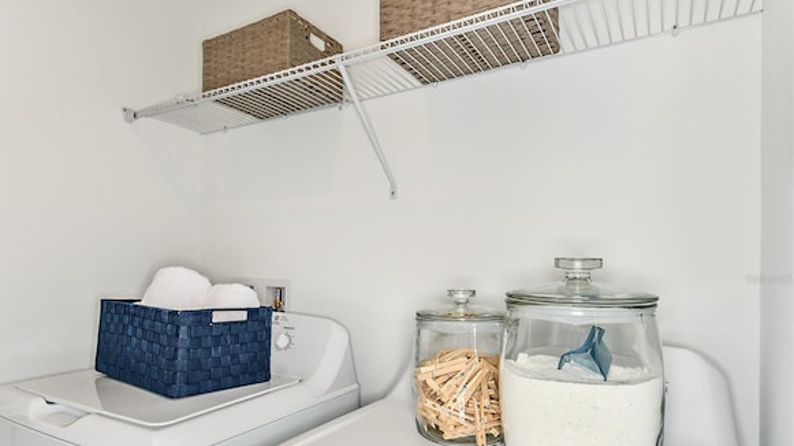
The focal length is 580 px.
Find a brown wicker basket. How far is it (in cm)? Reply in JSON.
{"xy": [269, 59], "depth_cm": 127.8}
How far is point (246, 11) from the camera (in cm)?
162.1
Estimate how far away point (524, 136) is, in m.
1.169
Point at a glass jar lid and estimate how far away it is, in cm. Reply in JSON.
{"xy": [581, 289], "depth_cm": 88.7}
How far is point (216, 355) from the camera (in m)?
1.159
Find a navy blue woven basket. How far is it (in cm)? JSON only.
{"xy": [182, 348], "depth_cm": 110.4}
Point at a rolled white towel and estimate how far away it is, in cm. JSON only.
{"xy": [176, 289], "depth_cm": 128.9}
